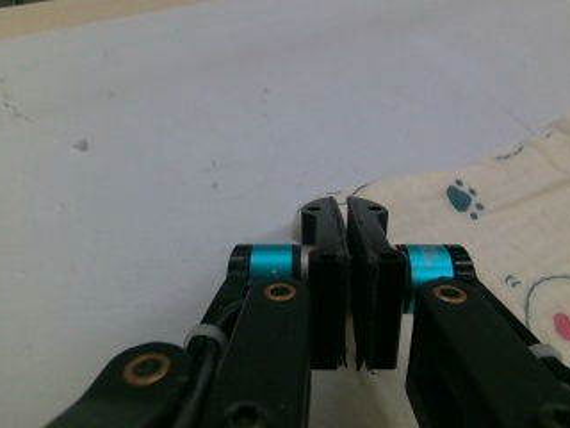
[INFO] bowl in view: 0
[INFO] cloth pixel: [567, 205]
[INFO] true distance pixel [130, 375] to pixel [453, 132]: 0.178 m
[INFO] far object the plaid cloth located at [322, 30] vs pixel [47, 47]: no plaid cloth in view
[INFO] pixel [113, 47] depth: 0.209 m
